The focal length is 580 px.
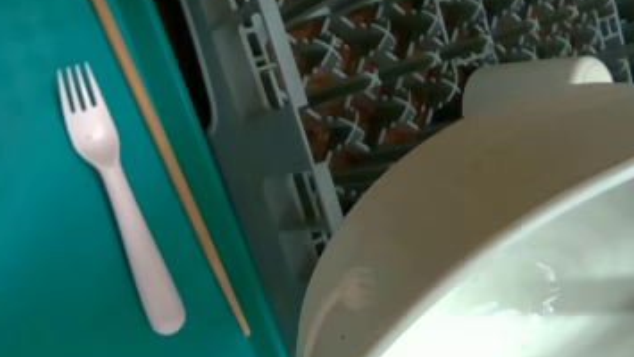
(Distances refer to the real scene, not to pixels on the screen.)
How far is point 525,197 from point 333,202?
22.1cm

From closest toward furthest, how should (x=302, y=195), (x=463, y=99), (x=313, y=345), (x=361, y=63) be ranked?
(x=313, y=345), (x=302, y=195), (x=361, y=63), (x=463, y=99)

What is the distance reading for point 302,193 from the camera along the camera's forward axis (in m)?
0.305

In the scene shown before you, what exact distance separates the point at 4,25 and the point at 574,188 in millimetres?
313

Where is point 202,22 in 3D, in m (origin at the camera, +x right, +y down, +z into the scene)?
(-0.062, -0.084, 0.317)

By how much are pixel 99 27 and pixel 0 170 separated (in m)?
0.097

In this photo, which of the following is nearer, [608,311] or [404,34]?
[608,311]

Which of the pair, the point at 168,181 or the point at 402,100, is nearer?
the point at 168,181

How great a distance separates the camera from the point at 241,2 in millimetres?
291

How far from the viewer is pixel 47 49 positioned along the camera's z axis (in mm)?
311

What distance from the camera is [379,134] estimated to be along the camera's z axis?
0.421m

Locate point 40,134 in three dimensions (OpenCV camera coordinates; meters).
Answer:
(-0.148, -0.023, 0.306)

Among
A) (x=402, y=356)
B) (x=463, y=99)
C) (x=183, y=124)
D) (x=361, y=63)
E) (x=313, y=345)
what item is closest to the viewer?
(x=313, y=345)

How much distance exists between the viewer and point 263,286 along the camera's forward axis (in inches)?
14.21

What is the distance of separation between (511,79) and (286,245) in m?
0.214

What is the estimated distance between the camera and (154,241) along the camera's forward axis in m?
0.331

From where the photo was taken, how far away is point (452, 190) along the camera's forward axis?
3.44 inches

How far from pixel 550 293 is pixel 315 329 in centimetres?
6.8

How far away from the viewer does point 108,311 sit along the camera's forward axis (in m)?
0.319

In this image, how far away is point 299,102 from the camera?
0.285 meters

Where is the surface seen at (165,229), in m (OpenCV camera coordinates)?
(-0.091, 0.030, 0.342)

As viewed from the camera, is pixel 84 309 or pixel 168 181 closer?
pixel 84 309

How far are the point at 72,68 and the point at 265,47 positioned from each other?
0.113 metres
